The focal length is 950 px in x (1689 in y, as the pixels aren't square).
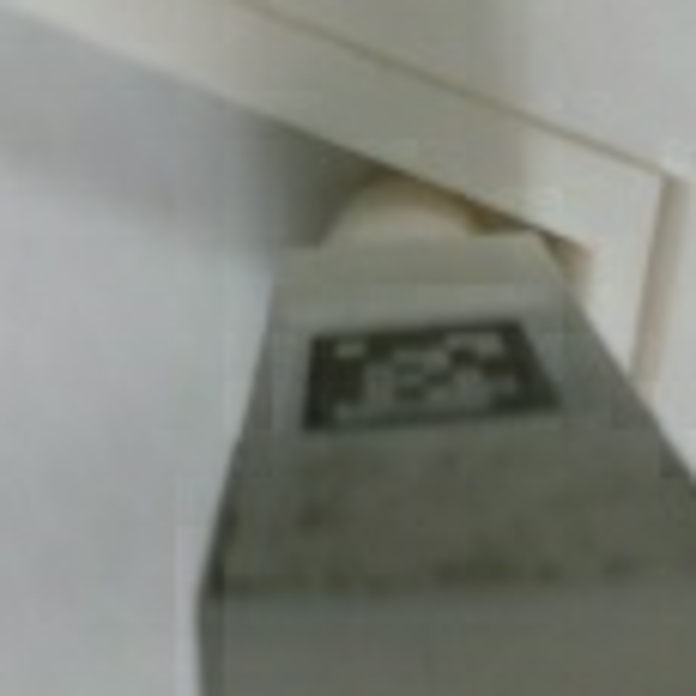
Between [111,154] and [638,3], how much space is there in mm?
76

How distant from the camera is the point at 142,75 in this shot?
0.142 m

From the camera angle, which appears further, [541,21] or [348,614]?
[541,21]

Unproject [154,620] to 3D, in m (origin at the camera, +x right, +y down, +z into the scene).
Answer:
(-0.031, 0.024, 0.152)

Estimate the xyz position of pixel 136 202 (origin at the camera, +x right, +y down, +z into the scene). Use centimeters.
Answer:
(-3.2, -1.2, 14.4)

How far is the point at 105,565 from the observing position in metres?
0.151

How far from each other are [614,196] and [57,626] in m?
0.093

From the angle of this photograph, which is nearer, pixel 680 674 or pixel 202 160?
pixel 680 674

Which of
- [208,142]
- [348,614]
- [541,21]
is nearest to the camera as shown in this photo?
[348,614]

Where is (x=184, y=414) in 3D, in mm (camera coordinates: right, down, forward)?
(-25, 6, 148)

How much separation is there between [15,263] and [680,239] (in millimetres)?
96

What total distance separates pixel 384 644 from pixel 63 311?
0.100 m

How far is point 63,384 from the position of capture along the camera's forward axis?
148mm

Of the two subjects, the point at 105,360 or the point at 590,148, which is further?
the point at 105,360

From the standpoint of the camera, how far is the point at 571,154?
11.8 cm

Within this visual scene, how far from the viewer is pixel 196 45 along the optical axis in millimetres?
118

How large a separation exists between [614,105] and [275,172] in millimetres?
51

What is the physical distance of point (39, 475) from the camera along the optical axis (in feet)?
0.491

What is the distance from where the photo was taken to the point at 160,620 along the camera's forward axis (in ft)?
0.498

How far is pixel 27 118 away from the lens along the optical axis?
14.3 cm

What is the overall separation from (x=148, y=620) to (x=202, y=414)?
0.069ft

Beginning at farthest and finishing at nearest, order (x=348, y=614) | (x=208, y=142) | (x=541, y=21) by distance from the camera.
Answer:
(x=208, y=142) → (x=541, y=21) → (x=348, y=614)

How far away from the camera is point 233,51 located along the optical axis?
0.118 metres
